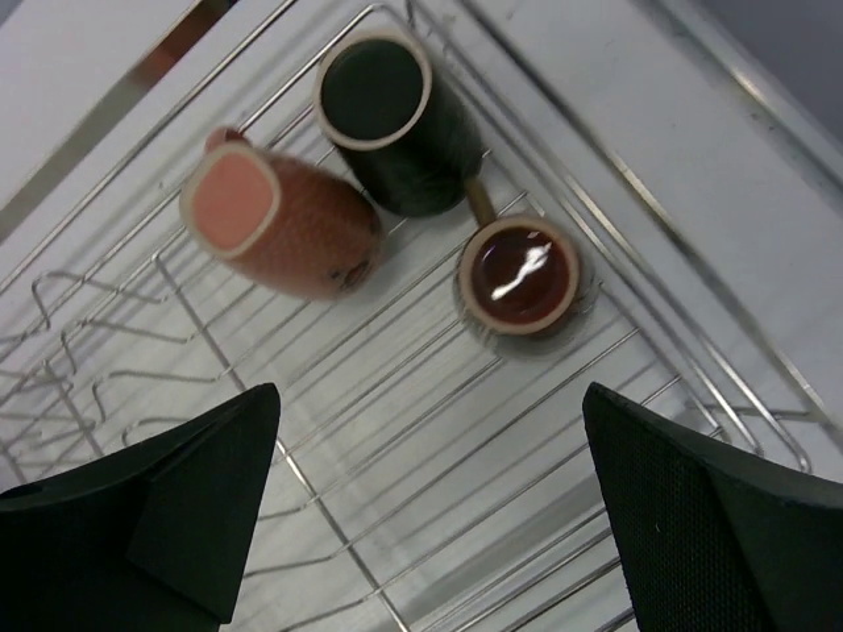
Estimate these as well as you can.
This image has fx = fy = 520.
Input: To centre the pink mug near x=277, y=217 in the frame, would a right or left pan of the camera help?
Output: left
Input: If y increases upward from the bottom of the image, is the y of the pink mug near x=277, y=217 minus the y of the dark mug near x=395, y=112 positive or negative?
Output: negative
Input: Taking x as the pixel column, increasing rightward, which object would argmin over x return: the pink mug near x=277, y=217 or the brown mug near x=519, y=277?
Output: the pink mug
